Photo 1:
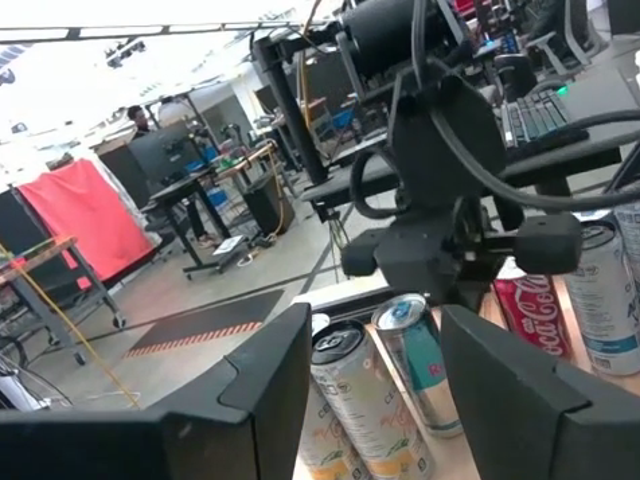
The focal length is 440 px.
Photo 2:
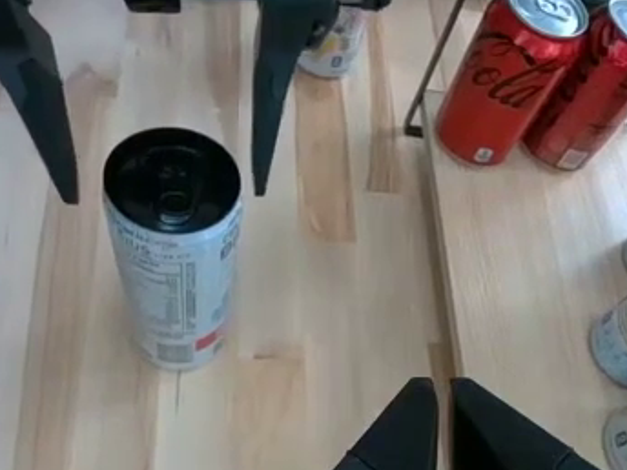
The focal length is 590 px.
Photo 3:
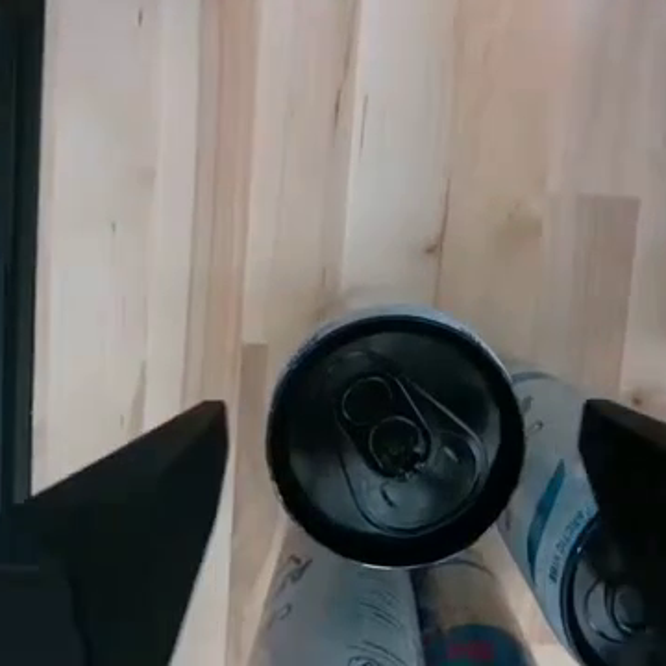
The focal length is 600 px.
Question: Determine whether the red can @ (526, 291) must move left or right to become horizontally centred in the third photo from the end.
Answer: left

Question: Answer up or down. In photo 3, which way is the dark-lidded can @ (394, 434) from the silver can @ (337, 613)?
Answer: up

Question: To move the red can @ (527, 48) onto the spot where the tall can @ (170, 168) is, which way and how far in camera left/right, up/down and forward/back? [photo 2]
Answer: left: 174 millimeters, down: 97 millimeters and back: 106 millimeters

